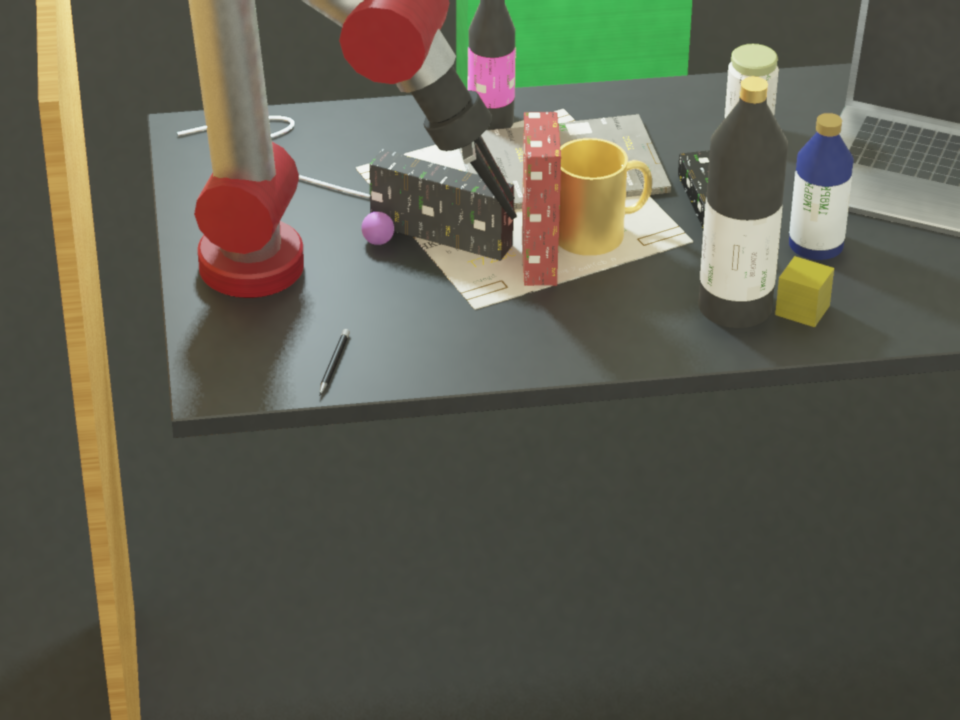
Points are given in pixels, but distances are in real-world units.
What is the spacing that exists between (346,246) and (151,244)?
1.582 metres

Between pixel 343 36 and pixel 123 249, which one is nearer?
pixel 343 36

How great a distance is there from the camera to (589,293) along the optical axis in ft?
10.199

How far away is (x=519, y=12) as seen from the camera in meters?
4.546

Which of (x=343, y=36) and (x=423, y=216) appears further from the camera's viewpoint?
(x=423, y=216)

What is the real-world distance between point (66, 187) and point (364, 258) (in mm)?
551

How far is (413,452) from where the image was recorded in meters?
4.255

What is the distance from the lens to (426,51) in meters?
2.829

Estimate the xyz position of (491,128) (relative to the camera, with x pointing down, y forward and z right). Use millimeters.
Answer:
(-300, 3366, 15)

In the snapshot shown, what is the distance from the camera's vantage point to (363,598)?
398.7 centimetres

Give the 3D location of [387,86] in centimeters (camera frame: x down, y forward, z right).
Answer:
(-53.9, 511.6, -18.2)

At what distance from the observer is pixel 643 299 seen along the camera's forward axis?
3100 mm

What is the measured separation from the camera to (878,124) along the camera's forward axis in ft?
11.072

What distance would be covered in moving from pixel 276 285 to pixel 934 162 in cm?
86.4

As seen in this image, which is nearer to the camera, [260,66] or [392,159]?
[260,66]

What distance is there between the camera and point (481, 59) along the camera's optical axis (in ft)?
10.841

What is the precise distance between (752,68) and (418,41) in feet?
2.030
